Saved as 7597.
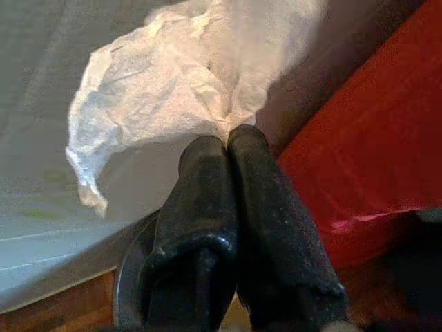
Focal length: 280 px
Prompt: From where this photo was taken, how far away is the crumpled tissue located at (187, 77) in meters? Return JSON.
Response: {"estimate_m": 0.097}

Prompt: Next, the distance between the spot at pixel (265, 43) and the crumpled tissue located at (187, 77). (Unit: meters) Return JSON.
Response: {"estimate_m": 0.031}

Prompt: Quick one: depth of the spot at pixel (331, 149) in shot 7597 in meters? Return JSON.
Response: {"estimate_m": 0.233}

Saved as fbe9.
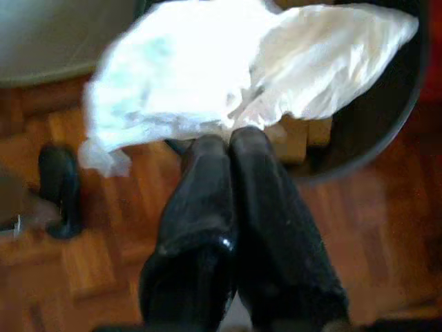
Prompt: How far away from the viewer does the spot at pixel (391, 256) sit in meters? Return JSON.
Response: {"estimate_m": 0.634}

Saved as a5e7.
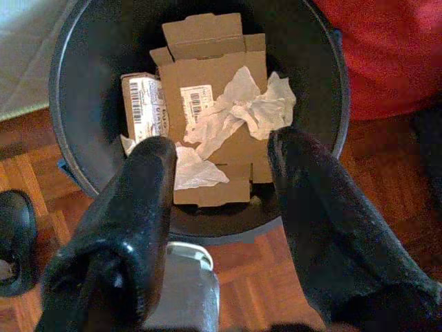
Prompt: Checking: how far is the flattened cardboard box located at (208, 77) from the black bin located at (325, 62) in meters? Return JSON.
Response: {"estimate_m": 0.156}

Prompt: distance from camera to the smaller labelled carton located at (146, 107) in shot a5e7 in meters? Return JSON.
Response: {"estimate_m": 0.357}

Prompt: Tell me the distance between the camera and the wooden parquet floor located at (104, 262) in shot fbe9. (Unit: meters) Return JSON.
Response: {"estimate_m": 0.625}

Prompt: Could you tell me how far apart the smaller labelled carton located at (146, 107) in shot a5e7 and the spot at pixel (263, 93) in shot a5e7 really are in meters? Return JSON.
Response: {"estimate_m": 0.160}

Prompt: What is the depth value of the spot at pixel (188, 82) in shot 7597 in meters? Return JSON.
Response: {"estimate_m": 0.097}

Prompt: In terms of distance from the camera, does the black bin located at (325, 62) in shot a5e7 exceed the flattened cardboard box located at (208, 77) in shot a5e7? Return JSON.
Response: {"estimate": false}

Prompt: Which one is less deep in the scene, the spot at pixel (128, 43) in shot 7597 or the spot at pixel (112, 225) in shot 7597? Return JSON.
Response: {"estimate": "spot at pixel (128, 43) in shot 7597"}

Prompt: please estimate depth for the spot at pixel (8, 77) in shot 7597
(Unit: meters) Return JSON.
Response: {"estimate_m": 0.117}

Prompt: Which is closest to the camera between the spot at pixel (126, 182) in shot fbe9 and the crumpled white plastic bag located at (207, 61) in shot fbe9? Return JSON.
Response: {"estimate": "crumpled white plastic bag located at (207, 61) in shot fbe9"}

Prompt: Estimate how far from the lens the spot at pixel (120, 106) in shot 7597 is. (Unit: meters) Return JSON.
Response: {"estimate_m": 0.098}

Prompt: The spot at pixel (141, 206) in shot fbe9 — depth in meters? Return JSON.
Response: {"estimate_m": 0.613}

